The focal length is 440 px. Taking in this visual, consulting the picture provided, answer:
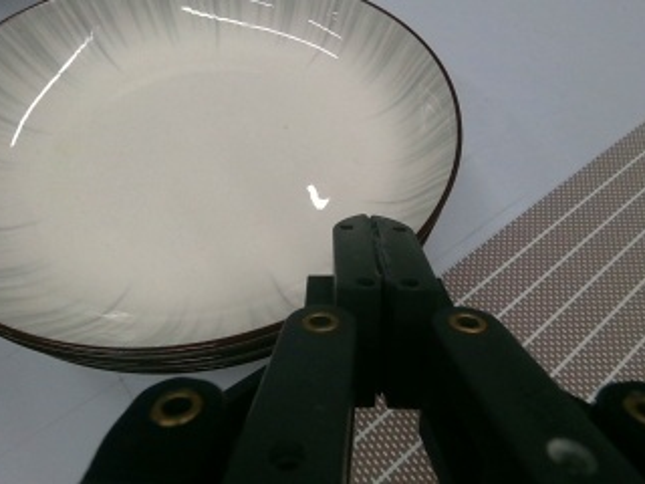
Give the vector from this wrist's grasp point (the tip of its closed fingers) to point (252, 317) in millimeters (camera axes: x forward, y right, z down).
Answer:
(41, -36, 20)

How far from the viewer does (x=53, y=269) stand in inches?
6.31

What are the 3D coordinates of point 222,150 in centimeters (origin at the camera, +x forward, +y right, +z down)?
(19.4, -4.4, -4.0)

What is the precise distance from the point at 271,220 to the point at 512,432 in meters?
0.138

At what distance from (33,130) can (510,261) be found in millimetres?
207

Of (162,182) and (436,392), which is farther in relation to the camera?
(162,182)

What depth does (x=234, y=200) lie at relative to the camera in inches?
7.11

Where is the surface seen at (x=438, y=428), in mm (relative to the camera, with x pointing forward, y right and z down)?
(69, 19, 30)

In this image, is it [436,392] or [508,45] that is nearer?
[436,392]

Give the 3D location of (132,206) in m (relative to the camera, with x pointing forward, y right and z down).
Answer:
(0.177, -0.076, -0.014)

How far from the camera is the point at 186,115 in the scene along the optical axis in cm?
20.4

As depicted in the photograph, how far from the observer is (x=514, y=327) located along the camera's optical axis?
0.509ft

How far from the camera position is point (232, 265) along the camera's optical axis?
16.4 centimetres

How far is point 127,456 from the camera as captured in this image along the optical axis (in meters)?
0.049

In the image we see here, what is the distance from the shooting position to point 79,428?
0.452ft

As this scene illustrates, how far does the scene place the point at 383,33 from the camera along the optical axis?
0.184 metres

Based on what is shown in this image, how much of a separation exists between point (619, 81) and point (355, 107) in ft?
0.527

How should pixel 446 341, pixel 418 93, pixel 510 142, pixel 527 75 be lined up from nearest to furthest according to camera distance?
pixel 446 341
pixel 418 93
pixel 510 142
pixel 527 75

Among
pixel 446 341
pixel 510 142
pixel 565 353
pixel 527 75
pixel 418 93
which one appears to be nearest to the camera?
pixel 446 341

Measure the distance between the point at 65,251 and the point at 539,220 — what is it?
0.189 metres

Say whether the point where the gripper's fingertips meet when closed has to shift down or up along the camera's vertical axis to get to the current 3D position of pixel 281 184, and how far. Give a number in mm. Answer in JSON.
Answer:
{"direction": "up", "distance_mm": 31}

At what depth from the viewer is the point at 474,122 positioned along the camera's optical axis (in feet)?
0.711

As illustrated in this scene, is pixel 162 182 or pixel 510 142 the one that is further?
pixel 510 142

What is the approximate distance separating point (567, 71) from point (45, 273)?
274mm

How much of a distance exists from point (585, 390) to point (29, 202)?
8.47 inches

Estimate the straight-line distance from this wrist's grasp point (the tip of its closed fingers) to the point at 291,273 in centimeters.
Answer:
5.6

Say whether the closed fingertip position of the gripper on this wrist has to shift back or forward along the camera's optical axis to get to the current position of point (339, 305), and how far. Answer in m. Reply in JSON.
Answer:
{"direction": "back", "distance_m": 0.033}
